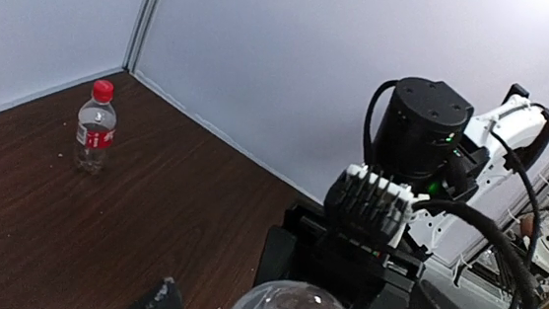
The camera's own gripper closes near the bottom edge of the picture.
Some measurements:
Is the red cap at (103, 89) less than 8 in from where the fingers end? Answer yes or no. No
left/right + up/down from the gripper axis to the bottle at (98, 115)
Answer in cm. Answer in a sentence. The alignment correction needed for the bottle at (98, 115) in the gripper frame is 28.5 cm left and 7.2 cm down.
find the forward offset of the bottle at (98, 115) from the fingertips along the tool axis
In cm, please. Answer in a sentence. Along where the gripper points, the separation between its tips and the bottle at (98, 115) is 33.0 cm.
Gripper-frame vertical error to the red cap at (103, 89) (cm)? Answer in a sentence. For the arm to point straight at the red cap at (103, 89), its up/down shift in the end effector's frame is 3.3 cm down.
